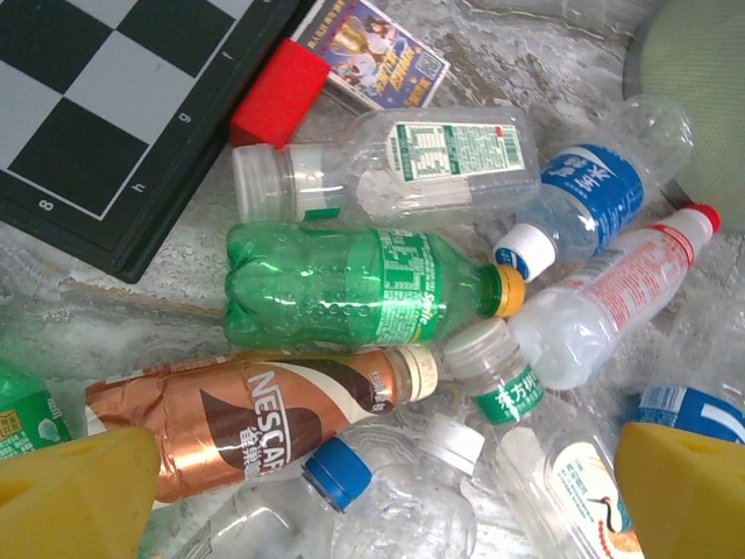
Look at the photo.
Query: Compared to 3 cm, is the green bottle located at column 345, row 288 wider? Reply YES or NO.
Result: YES
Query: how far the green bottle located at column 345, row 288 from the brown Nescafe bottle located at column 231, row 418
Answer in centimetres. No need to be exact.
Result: 7 cm
